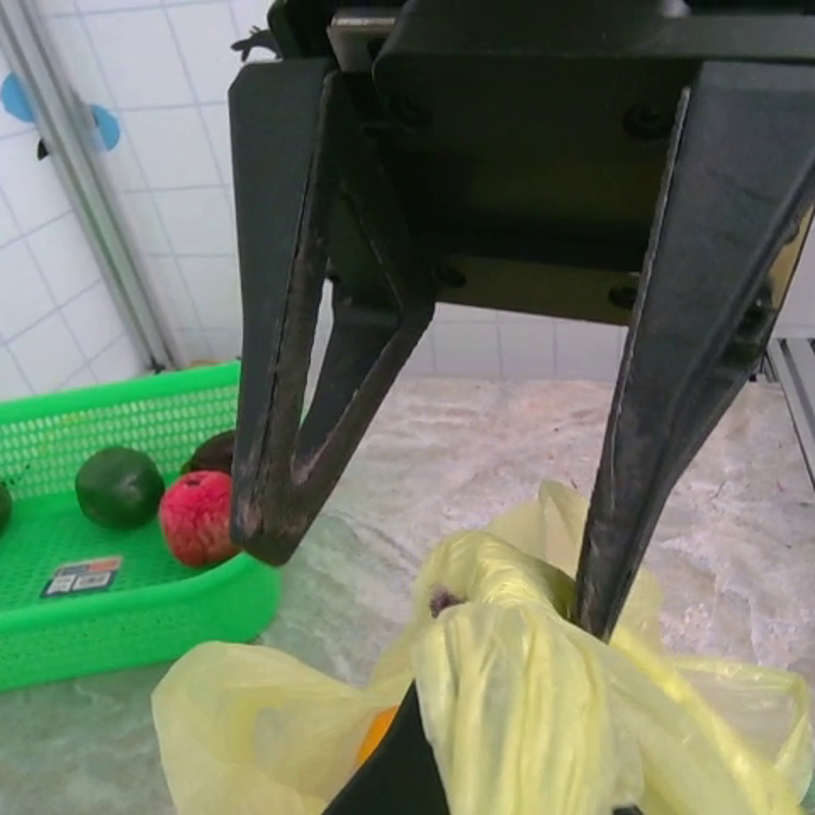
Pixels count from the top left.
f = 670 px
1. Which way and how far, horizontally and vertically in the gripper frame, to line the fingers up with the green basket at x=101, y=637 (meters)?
The gripper should go 0.229 m to the left and 0.235 m down.
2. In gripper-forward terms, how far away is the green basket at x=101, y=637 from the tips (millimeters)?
Around 223 mm forward.
